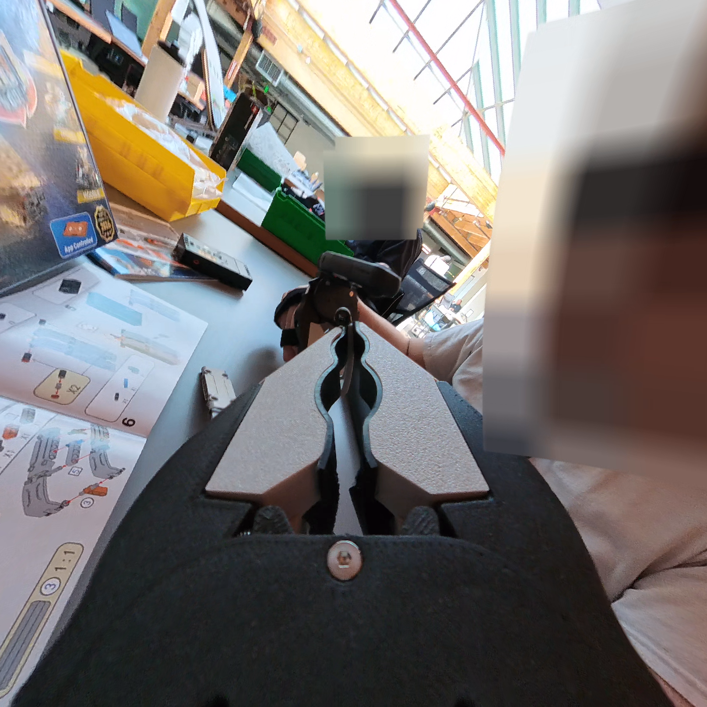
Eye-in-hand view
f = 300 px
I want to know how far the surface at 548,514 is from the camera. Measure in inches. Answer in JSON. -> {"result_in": 2.4}
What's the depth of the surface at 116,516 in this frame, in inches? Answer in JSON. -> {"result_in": 6.5}
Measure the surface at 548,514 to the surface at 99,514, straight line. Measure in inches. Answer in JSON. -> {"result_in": 7.7}
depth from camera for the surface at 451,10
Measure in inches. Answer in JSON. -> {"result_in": 195.2}
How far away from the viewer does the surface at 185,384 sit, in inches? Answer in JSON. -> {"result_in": 10.4}
